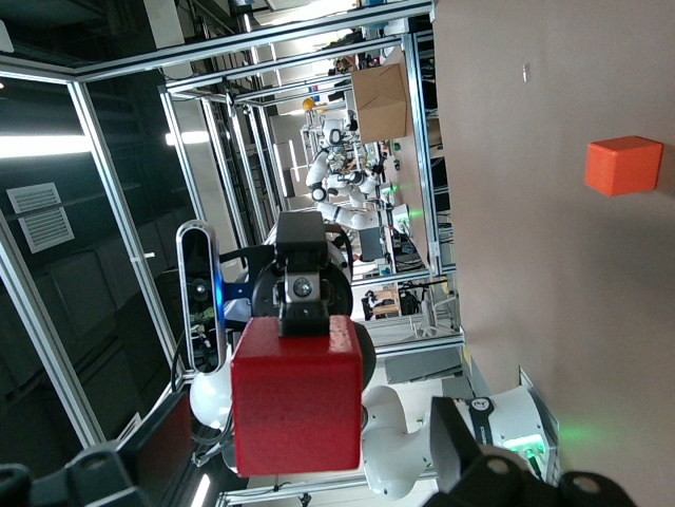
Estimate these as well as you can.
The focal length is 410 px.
- Suppose you trimmed away the right half of the picture. Would most of the orange cube @ (622, 164) remain?
= no
- Switching this landscape shot to portrait by rotating it 90 degrees to the left, is the orange cube @ (622, 164) below or above the red block @ (296, 386)?
= above
- If a flash went off at the camera, which object would its light reach first, the red block @ (296, 386) or the orange cube @ (622, 164)?
= the red block
- Suppose the wrist-camera picture is spun 180 degrees. Of the red block @ (296, 386) or the orange cube @ (622, 164), which ends up closer to the image's top?
= the red block
- With a dark bar growing down from the image's top, would the orange cube @ (622, 164) stay uncovered longer than the red block @ (296, 386)?
= no
